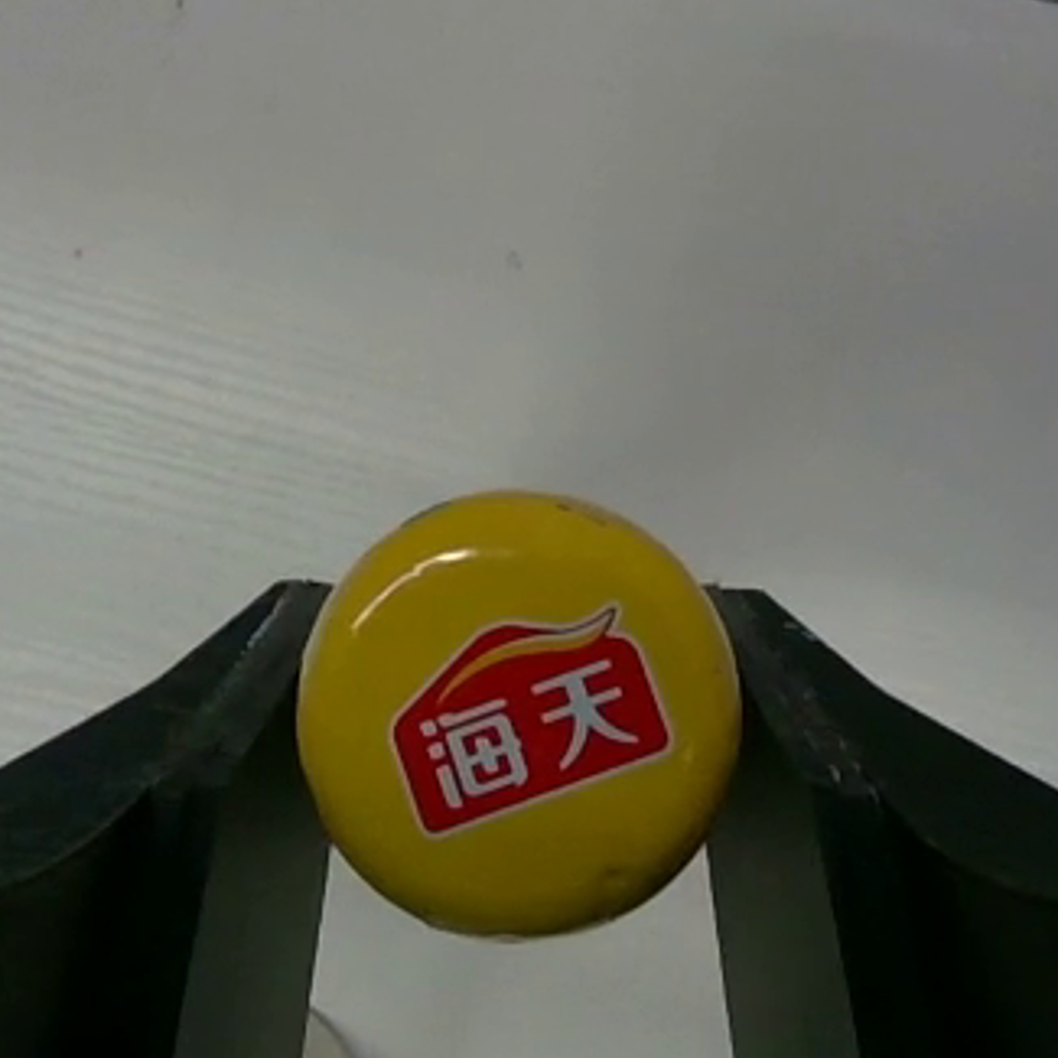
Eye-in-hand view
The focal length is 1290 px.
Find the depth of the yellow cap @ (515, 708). About 9.8 centimetres.
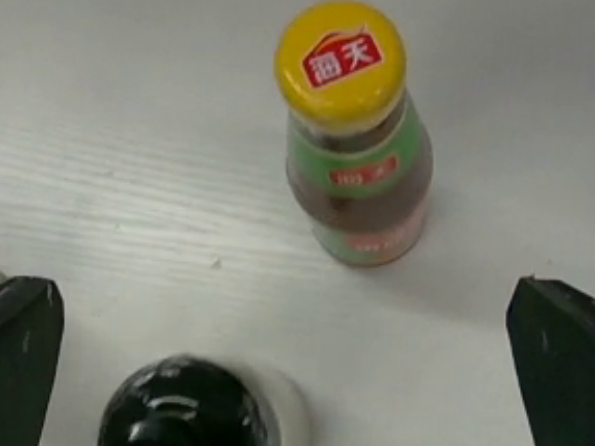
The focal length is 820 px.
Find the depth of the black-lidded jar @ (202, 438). About 24.8 centimetres.
